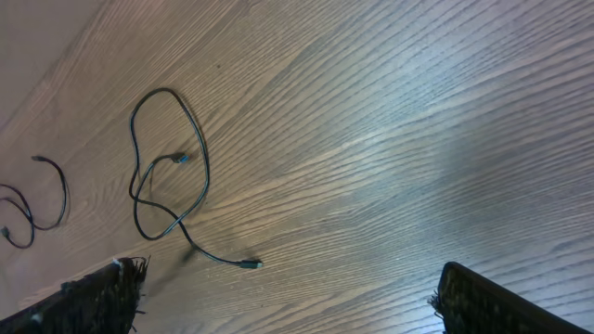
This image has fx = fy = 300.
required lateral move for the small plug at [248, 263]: left
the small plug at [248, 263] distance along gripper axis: 258 millimeters
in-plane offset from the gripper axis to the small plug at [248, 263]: 67 millimeters to the left / 233 millimeters down
